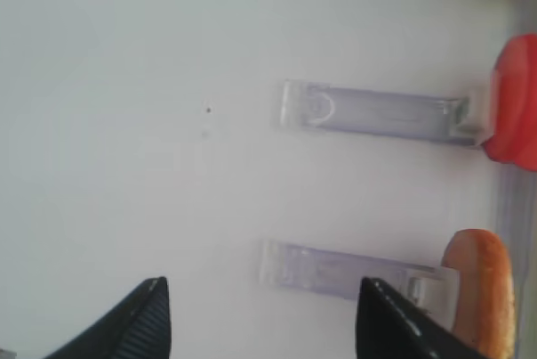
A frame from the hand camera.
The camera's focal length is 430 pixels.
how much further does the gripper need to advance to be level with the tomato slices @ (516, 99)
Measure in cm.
16.6 centimeters
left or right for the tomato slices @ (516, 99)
right
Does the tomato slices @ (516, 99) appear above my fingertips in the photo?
yes
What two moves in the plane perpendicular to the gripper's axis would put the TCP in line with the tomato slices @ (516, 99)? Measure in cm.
15.8 centimeters right / 2.6 centimeters up
